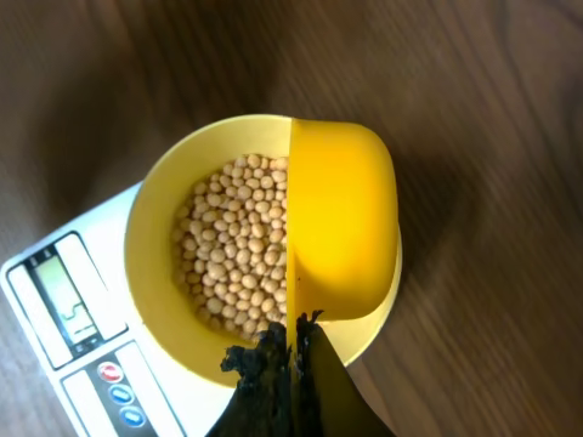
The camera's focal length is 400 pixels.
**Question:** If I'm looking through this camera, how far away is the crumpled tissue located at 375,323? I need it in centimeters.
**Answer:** Crumpled tissue not found.

**Question:** At which pixel can you see the scale, and how far away, in centimeters?
**Answer:** 54,299, 23.1 cm

